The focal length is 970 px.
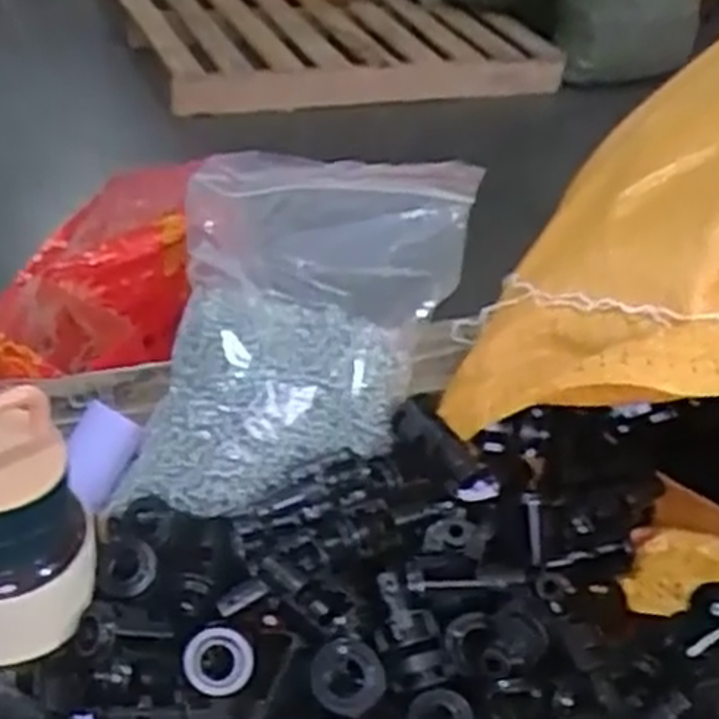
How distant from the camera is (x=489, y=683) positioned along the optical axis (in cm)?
37.7

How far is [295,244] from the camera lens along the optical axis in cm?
50.3

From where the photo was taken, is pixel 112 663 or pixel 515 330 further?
pixel 515 330

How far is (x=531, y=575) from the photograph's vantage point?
0.424 meters

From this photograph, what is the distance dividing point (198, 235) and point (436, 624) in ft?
0.701

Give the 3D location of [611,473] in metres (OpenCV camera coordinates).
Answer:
(0.136, 0.062, 0.529)

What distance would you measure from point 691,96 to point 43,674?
41.5cm

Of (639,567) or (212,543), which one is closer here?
(212,543)

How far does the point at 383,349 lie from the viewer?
48.4 centimetres

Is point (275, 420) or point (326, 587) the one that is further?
point (275, 420)

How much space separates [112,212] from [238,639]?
0.543 meters

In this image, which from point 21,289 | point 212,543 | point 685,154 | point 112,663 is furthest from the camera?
point 21,289

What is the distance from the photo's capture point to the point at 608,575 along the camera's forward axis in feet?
1.639

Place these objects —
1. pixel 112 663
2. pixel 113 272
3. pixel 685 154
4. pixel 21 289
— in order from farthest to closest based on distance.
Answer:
1. pixel 113 272
2. pixel 21 289
3. pixel 685 154
4. pixel 112 663

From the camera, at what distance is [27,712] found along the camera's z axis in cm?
37.3

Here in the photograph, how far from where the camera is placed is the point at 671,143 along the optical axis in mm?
502

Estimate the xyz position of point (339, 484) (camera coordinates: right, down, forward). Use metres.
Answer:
(-0.009, 0.059, 0.451)

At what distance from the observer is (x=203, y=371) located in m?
0.461

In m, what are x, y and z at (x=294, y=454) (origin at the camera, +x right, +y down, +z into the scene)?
(-0.031, 0.045, 0.453)

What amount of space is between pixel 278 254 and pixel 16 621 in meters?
0.220

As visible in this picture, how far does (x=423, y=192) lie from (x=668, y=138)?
124mm

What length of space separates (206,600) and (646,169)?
0.997ft

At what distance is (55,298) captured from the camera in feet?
2.574
